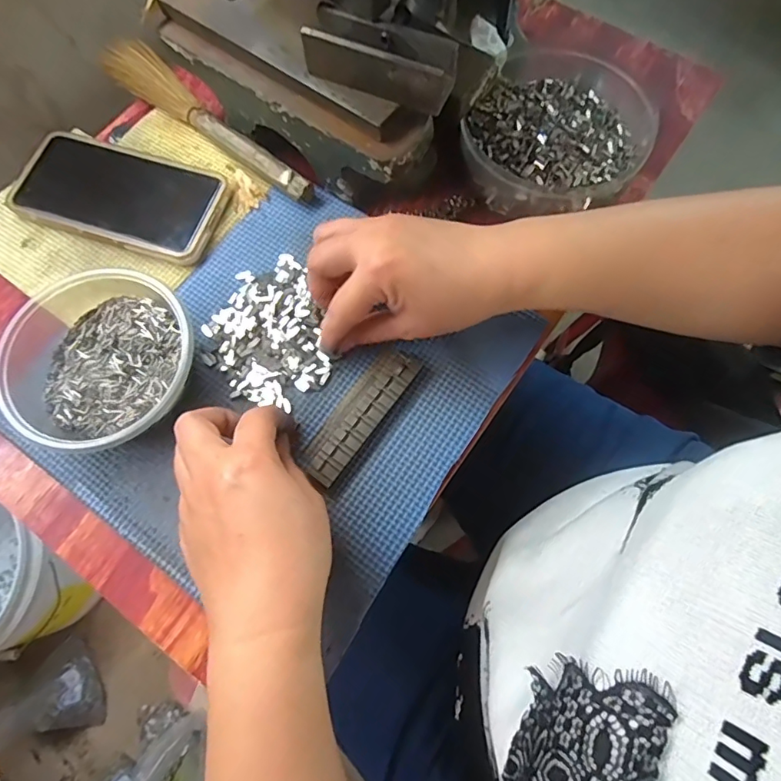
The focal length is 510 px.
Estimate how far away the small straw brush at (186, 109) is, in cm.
40.2
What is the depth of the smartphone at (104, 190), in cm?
38.1
